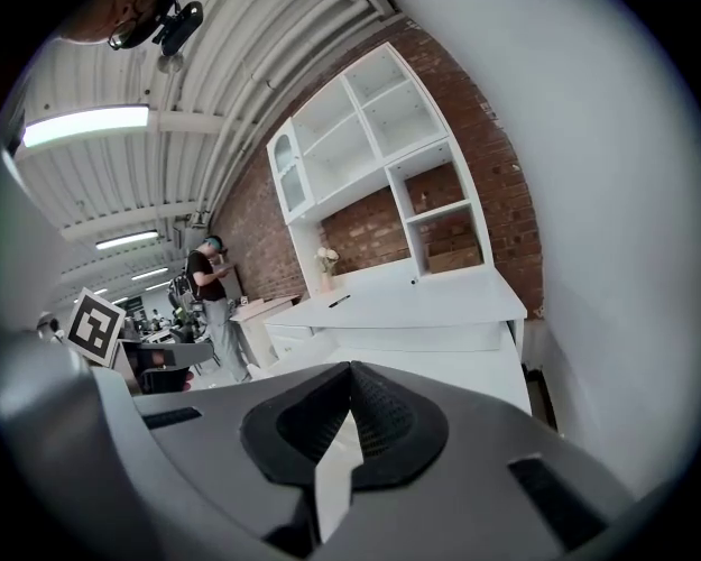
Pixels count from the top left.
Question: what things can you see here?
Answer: white desk with shelves, flowers in a vase, brick wall, people, ceiling lights, black and white marker, gripper

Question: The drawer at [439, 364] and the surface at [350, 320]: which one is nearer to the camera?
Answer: The drawer at [439, 364].

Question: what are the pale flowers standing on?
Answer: they're in a vase on the white desk.

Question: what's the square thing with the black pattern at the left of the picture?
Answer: it's a black and white printed marker tag.

